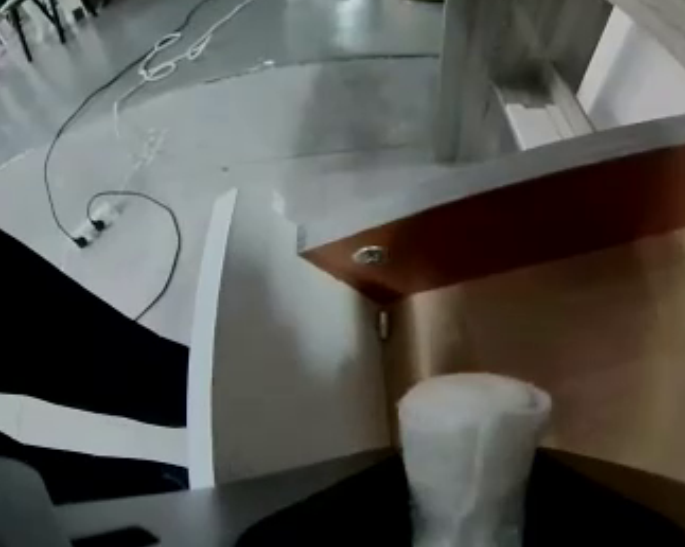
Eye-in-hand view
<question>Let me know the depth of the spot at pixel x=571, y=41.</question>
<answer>approximately 48.7 cm</answer>
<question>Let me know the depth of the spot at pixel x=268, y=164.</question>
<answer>approximately 94.3 cm</answer>
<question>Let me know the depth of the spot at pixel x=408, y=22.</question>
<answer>approximately 75.7 cm</answer>
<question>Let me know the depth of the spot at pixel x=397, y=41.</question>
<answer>approximately 70.4 cm</answer>
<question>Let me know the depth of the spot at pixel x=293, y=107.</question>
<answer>approximately 79.5 cm</answer>
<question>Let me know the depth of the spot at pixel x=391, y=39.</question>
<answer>approximately 71.4 cm</answer>
